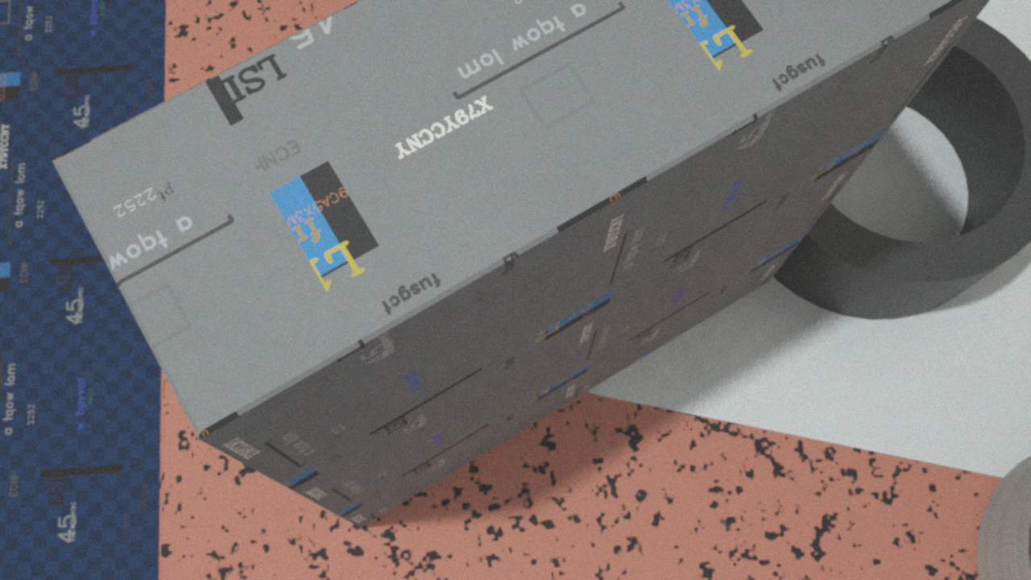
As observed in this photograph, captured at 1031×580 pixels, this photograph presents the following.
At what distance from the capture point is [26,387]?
53.15 inches

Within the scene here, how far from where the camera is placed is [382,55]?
0.661ft

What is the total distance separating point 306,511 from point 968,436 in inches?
9.22

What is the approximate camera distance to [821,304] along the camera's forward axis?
399mm

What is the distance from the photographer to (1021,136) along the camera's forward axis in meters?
0.372

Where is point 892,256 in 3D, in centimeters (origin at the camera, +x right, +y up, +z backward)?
(12.2, 1.1, -35.8)

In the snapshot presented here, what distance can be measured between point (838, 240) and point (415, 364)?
19.0cm

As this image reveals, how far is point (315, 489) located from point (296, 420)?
0.074 metres

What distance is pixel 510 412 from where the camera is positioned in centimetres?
34.0

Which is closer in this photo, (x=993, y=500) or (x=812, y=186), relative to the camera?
(x=812, y=186)

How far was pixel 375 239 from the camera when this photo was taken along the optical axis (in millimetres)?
192

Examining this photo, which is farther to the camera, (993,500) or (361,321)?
(993,500)

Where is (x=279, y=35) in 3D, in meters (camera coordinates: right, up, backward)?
(-0.093, 0.100, -0.434)

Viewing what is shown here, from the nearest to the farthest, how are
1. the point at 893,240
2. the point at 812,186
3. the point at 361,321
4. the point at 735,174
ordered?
the point at 361,321 → the point at 735,174 → the point at 812,186 → the point at 893,240

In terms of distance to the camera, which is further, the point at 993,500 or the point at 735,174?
the point at 993,500

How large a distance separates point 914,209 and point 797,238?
0.289 ft

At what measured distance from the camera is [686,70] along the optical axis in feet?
0.659

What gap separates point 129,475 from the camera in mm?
1321

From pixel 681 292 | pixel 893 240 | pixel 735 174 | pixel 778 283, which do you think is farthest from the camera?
pixel 778 283

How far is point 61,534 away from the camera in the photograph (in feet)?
4.270

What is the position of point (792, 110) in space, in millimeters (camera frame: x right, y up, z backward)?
(52, 34, -208)

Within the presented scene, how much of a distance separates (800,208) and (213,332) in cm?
17.9

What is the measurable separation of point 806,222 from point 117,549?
115.8 centimetres
